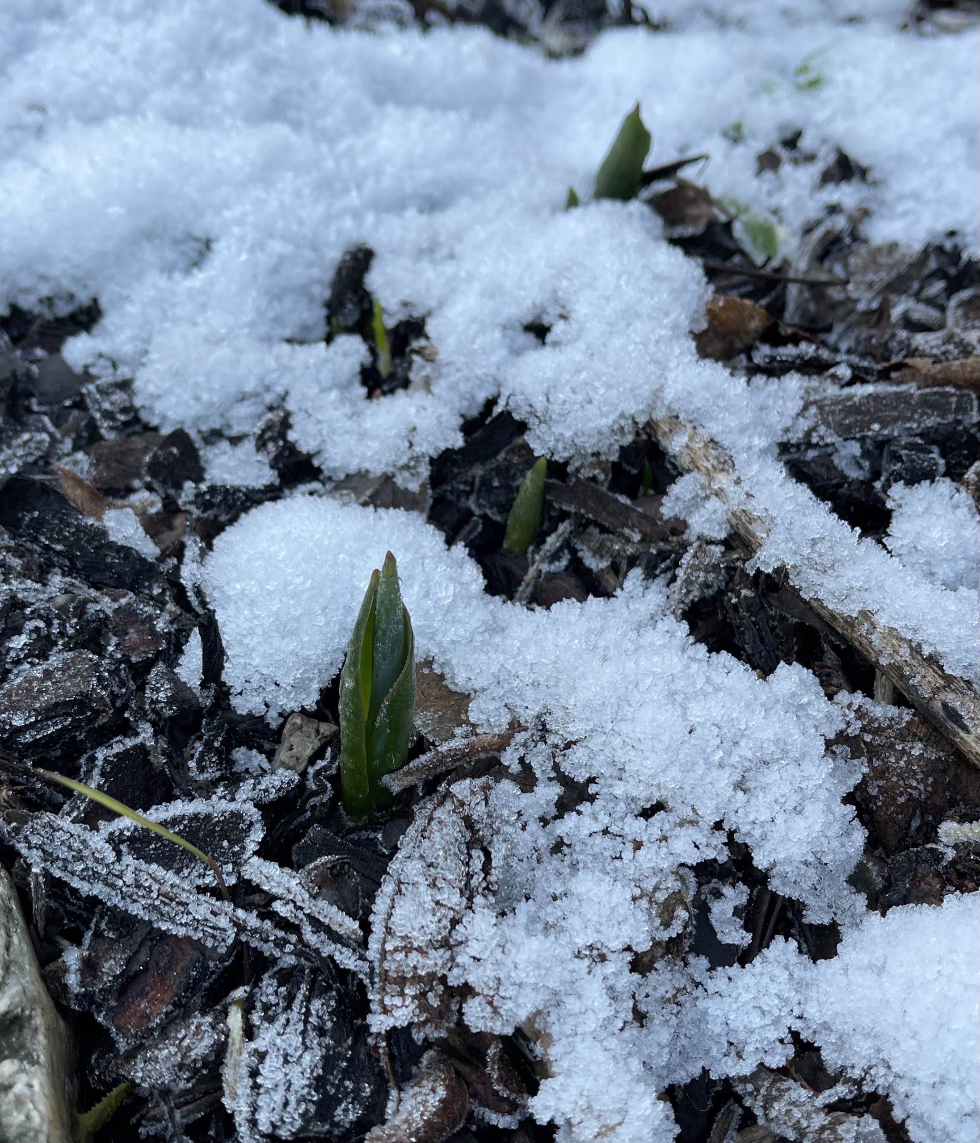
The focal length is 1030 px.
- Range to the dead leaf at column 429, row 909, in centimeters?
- Roughly 19.5 cm
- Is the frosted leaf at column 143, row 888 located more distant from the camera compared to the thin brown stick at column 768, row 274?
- No
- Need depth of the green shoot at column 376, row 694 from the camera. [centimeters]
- Roughly 19.2 cm
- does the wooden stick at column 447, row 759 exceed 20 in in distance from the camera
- No
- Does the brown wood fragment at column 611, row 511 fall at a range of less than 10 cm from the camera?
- No
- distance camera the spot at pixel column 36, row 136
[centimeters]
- Roughly 33.0 cm
